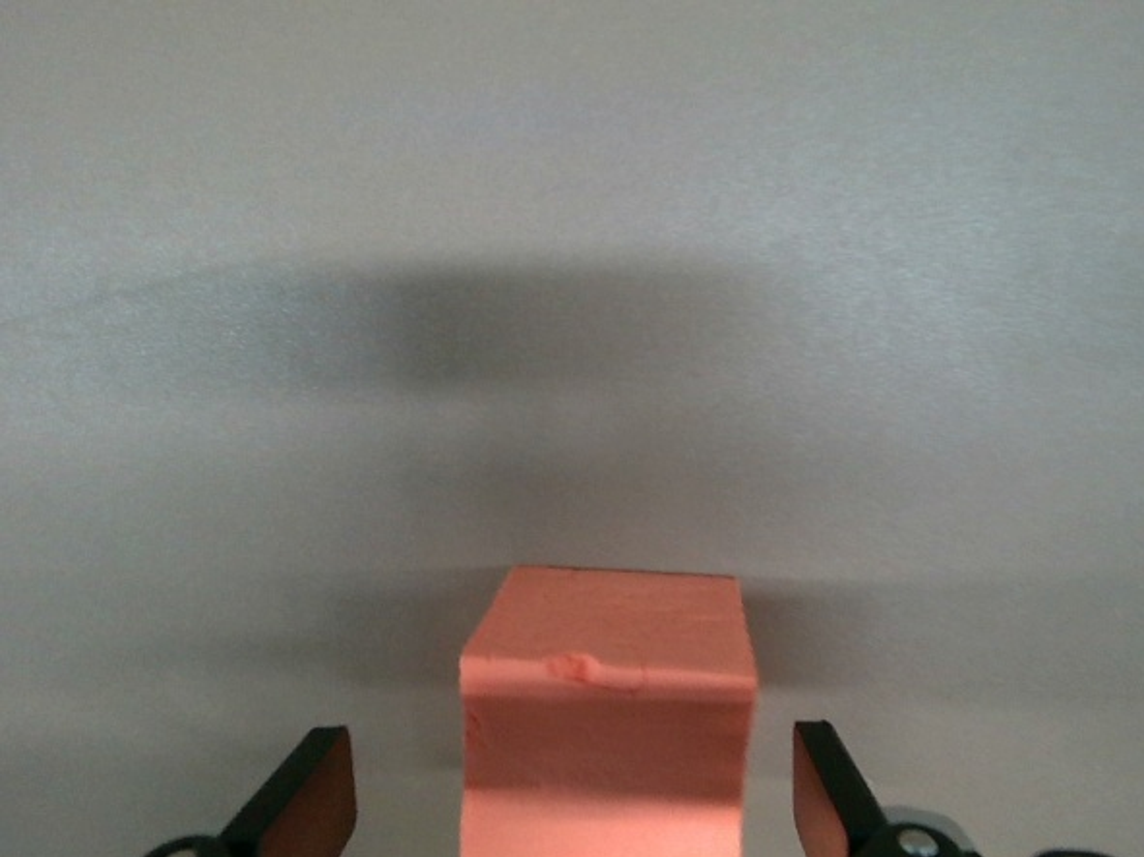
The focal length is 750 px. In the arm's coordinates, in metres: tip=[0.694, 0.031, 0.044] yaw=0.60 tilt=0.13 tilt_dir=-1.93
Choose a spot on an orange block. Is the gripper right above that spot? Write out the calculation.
Orange block: at (608, 681)
Spot straight below the gripper: (575, 739)
Error right in the picture ≈ 0.009 m
Error up in the picture ≈ 0.016 m
Picture right, in the arm's axes = (cos(yaw), sin(yaw)) = (cos(0.60), sin(0.60)) = (0.825, 0.565)
Picture up, in the arm's axes = (-sin(yaw), cos(yaw)) = (-0.565, 0.825)
Move = error right · picture right + error up · picture up = 0.009 · (0.825, 0.565) + 0.016 · (-0.565, 0.825) = (-0.002, 0.018) m
New position = tip + move = (0.694, 0.031) + (-0.002, 0.018) = (0.692, 0.049) m
Length of the move = √((-0.002)² + 0.018²) = 0.018 m
Lined up (within 0.02 m)? 0.018 < 0.02, so yes
